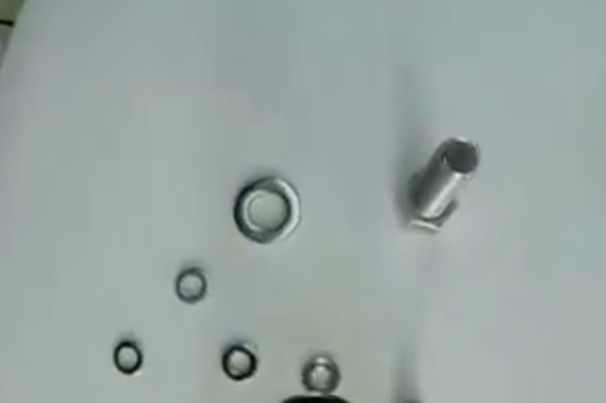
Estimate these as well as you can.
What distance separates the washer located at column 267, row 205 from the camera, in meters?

0.228 m

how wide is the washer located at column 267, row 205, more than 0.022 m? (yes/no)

yes

